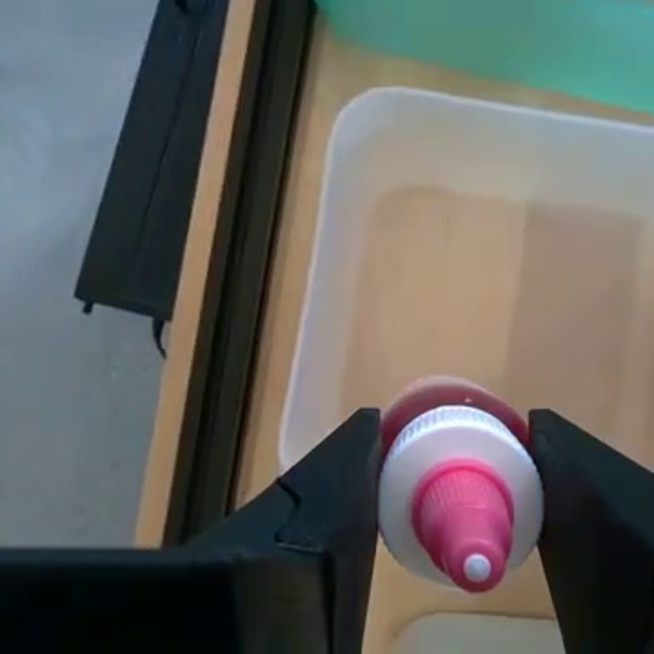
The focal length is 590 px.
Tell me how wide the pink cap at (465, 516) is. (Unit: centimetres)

Probably around 1.4 cm.

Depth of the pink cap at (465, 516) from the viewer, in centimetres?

The depth is 8.0 cm.

